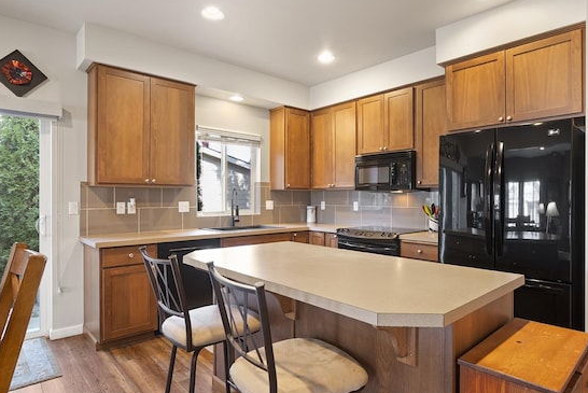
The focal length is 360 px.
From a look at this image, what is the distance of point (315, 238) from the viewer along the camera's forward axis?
14.1ft

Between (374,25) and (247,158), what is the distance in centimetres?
230

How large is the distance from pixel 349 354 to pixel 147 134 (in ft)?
9.14

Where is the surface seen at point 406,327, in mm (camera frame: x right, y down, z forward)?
(388, 452, 1235)

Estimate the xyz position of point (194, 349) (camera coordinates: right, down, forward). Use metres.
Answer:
(-0.46, 0.71, 1.70)

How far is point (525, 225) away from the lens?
2.39 metres

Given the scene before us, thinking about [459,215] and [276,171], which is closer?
[459,215]

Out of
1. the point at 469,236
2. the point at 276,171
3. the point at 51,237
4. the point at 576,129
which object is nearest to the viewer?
the point at 576,129

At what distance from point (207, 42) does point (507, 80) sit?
2.59 metres

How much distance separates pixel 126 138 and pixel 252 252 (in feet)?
6.18

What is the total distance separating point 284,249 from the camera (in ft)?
7.46

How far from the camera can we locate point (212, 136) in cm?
433

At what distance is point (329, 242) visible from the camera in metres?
4.12

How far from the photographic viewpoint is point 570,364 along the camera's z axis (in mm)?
1154

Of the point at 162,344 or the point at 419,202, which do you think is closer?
the point at 162,344

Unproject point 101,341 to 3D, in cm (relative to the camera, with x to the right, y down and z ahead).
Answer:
(-153, 116, 294)

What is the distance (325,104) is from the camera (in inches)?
180

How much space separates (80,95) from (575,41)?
155 inches

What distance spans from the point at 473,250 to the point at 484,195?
42cm

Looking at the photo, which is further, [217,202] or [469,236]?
[217,202]

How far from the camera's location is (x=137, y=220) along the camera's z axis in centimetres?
367

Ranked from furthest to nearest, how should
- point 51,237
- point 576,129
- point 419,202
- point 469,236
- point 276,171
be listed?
point 276,171, point 419,202, point 51,237, point 469,236, point 576,129

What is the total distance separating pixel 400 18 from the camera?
2.95 meters
